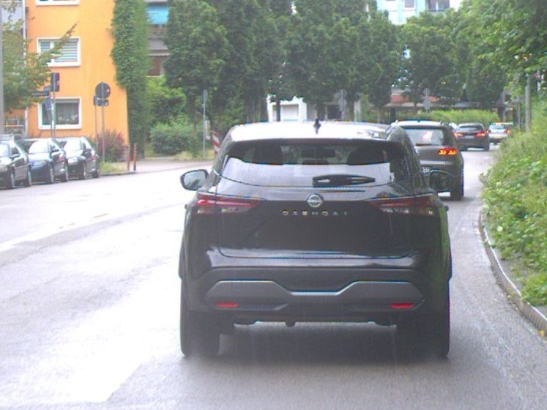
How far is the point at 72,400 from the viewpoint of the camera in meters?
14.7

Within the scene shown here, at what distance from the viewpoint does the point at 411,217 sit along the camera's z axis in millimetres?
15809

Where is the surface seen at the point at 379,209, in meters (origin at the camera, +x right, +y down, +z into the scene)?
(0.67, 0.03, 15.77)

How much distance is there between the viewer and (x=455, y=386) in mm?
15365

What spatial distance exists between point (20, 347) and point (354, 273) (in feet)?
10.1

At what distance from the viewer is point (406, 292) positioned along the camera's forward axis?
51.6ft

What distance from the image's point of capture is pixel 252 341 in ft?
52.4

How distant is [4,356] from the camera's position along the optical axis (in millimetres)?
16876

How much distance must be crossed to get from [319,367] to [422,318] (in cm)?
73

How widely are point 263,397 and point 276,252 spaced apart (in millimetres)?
1480

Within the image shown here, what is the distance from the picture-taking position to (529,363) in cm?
1632

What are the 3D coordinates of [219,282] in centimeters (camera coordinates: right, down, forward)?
(-34, 48, 1582)

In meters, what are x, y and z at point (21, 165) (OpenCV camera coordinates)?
(-7.08, -1.10, 70.65)

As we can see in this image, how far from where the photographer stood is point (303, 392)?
15459 mm

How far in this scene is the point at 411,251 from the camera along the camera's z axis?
15.8 metres
